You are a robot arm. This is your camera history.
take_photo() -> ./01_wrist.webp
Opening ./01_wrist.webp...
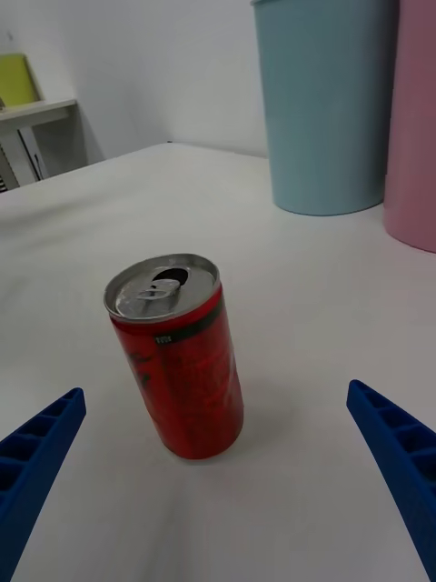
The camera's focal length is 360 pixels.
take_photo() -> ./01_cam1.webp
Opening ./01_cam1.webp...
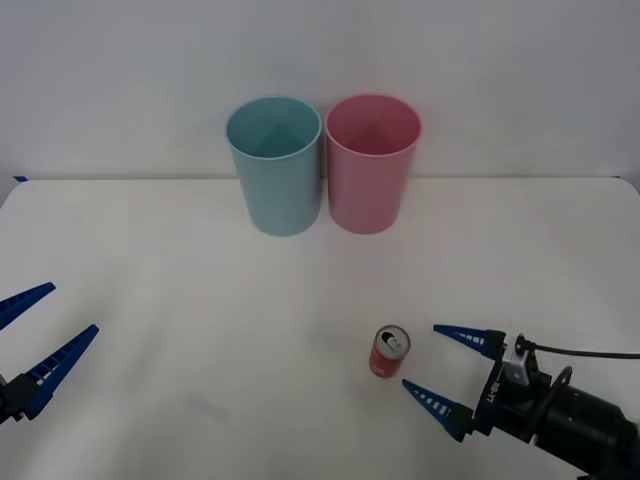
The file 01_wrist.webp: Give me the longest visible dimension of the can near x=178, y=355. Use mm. approx. 113 millimetres
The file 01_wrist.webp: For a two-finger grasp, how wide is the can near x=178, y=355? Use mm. approx. 48 millimetres
